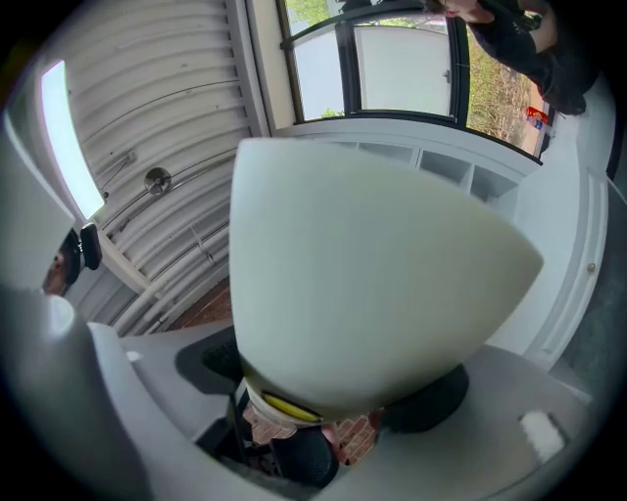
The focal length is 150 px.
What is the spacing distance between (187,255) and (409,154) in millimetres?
1688

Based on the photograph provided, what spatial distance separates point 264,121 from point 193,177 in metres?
0.89

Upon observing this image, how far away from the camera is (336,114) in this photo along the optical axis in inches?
41.10

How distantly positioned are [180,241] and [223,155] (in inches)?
38.83

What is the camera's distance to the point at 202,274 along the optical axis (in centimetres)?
119.1

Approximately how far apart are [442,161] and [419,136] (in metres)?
0.24

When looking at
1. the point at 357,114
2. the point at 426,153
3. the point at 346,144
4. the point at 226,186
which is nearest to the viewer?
the point at 426,153

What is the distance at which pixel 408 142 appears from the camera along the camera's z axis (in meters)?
0.67

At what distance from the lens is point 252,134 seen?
4.288ft

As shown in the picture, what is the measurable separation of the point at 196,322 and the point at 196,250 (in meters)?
0.65

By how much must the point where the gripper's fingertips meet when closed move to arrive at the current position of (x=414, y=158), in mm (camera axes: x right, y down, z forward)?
(450, -460, 419)

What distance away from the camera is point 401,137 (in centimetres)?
67.6

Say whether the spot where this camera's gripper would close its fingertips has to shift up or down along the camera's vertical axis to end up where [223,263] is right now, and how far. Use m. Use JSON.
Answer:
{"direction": "down", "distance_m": 0.097}

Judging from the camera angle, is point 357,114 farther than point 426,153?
Yes

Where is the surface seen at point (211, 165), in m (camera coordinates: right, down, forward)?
(-1.043, -0.829, 1.177)

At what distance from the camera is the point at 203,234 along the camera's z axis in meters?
1.37

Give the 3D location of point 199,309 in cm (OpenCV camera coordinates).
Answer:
(-111.0, 58.3, 113.7)

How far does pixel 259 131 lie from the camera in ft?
4.04

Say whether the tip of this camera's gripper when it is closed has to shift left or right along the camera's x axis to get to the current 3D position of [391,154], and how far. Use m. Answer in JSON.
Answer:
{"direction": "right", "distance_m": 0.413}

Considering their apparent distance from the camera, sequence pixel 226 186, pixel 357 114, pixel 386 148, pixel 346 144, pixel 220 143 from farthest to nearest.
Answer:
1. pixel 226 186
2. pixel 220 143
3. pixel 357 114
4. pixel 346 144
5. pixel 386 148

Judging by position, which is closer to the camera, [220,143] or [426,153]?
[426,153]

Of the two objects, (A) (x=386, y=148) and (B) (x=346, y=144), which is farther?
(B) (x=346, y=144)

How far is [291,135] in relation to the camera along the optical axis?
46.36 inches

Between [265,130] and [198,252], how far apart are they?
1.36 meters

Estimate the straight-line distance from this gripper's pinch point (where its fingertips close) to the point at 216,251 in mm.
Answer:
1461

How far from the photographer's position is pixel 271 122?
119.5cm

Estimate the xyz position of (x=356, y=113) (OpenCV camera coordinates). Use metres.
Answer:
(0.327, -1.095, 0.928)
